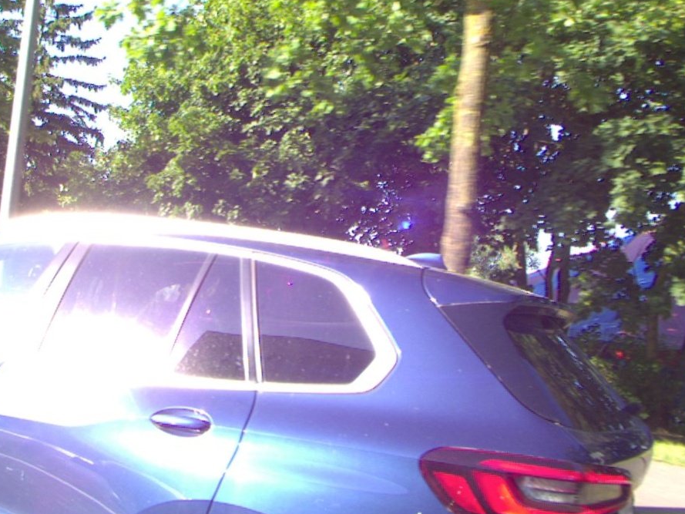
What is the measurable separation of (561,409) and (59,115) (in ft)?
96.4

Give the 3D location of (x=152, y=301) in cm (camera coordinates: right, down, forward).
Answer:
(-67, 15, 263)

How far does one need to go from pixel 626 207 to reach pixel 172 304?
34.3 feet

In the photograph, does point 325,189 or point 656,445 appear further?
point 325,189

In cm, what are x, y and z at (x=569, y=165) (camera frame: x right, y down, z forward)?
(357, -139, 1292)

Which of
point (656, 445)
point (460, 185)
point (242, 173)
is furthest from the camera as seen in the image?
point (242, 173)

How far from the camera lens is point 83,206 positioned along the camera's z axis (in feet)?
63.9

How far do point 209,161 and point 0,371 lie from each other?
13.9 metres

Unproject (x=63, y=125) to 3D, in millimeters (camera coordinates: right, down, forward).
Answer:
(-10279, -4670, 27206)

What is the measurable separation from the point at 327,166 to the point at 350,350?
13.0 m

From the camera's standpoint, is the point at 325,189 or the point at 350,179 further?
the point at 325,189

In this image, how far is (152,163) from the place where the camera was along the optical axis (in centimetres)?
1782

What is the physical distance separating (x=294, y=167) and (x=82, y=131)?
13.3 m

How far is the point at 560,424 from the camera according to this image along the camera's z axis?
2.05m

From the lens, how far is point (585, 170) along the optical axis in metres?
12.4

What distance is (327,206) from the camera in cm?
1402

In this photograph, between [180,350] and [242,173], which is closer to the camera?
[180,350]

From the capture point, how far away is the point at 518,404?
82.7 inches

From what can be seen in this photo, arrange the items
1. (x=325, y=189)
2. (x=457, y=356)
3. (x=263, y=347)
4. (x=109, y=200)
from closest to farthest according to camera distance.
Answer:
(x=457, y=356) < (x=263, y=347) < (x=325, y=189) < (x=109, y=200)

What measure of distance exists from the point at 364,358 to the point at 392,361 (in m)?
0.10

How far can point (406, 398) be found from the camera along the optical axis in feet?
7.35

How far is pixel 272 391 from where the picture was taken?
2.44 metres

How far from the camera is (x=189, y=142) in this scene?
17.3 meters
